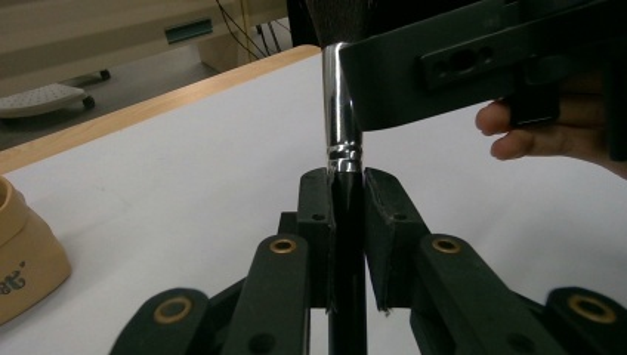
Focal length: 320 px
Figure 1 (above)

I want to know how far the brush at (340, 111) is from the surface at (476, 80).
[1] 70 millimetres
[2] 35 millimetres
2
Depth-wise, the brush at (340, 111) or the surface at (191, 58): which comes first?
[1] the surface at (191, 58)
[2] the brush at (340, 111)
2
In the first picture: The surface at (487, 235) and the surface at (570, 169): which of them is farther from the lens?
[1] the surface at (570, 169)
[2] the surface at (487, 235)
1
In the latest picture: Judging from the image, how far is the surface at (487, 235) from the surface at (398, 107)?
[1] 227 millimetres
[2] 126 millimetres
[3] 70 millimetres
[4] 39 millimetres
1
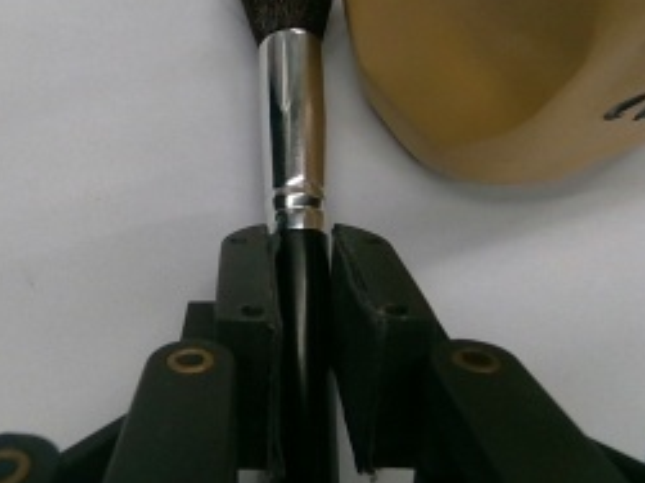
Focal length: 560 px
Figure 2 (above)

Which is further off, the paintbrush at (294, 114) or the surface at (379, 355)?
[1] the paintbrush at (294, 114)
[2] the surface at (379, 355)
1
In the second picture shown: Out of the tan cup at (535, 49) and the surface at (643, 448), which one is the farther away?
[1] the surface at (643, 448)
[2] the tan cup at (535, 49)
1
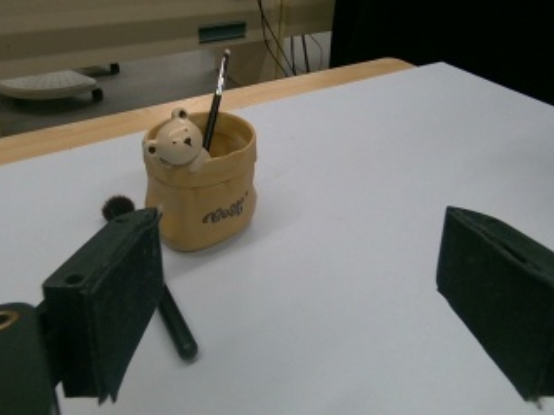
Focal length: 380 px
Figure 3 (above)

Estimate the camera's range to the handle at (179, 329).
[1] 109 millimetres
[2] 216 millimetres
2
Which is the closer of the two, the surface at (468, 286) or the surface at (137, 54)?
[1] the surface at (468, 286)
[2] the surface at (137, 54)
1
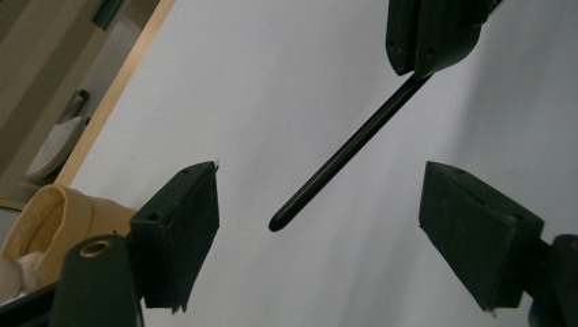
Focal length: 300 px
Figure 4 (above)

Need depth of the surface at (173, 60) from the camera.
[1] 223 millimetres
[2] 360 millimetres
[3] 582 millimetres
2
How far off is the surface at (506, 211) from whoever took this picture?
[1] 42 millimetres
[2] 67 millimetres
2
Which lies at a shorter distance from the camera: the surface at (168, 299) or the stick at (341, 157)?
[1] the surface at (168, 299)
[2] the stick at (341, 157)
1
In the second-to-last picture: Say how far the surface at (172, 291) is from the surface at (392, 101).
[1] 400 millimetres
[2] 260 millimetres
1
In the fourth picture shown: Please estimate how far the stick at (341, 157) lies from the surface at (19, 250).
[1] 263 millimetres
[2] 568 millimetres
1
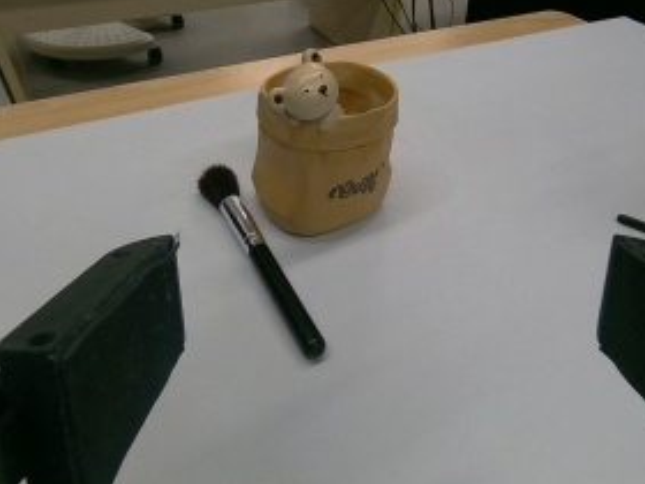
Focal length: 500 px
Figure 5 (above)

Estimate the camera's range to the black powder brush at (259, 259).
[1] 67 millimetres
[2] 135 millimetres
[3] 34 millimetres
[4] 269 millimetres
4
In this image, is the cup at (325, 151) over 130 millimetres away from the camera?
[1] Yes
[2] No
1
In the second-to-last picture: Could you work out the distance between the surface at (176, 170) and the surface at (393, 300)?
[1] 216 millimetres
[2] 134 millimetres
1
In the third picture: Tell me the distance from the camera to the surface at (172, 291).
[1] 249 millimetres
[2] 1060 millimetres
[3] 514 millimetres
1
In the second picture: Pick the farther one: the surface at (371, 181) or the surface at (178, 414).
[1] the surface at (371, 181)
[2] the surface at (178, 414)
1
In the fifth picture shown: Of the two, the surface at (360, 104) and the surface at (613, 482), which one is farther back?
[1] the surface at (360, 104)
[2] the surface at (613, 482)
1
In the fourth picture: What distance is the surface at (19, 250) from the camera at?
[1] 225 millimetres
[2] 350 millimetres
1
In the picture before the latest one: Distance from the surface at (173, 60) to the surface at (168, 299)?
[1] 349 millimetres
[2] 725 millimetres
1
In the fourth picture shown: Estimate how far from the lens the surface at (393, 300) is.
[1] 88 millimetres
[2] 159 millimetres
2
